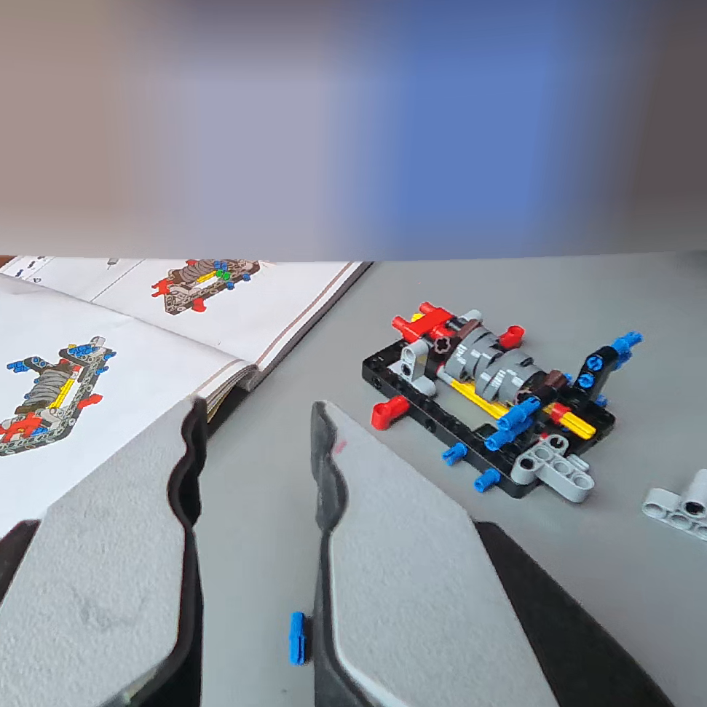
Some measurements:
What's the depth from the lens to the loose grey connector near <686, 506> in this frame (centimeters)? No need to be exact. 20 centimeters
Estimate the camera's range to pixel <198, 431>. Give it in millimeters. 121 millimeters
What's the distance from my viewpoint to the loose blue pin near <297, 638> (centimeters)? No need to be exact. 17 centimeters
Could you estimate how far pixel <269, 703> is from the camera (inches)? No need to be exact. 6 inches
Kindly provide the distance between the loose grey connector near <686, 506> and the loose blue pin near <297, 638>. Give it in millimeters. 134 millimeters
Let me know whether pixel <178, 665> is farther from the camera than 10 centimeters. no
